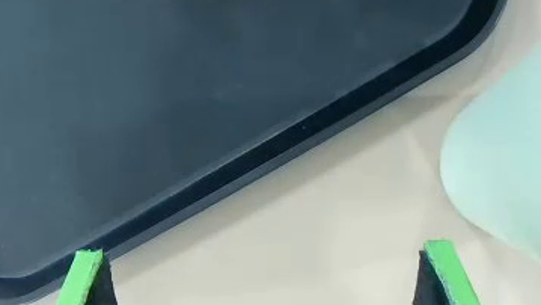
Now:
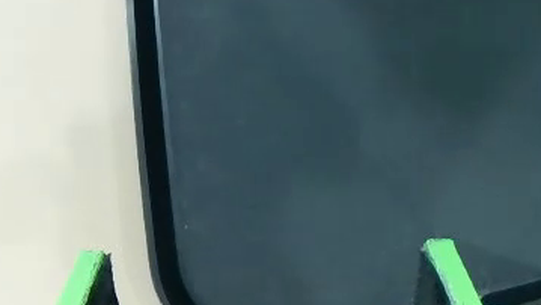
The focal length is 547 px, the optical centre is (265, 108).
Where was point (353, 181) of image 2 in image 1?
[61, 83]
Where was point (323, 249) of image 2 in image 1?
[54, 163]
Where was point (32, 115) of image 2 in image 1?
out of view
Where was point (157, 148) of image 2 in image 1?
out of view
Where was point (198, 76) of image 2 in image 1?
out of view
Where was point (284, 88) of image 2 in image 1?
out of view
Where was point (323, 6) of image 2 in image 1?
out of view
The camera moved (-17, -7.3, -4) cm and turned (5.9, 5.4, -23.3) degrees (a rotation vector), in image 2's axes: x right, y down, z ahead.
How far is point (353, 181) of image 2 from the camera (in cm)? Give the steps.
Match in image 1: (61, 83)
Lens distortion: too large to triangulate
Depth ≈ 30.0 cm
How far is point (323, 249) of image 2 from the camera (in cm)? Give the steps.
Match in image 1: (54, 163)
Lens distortion: too large to triangulate
Depth ≈ 28.9 cm
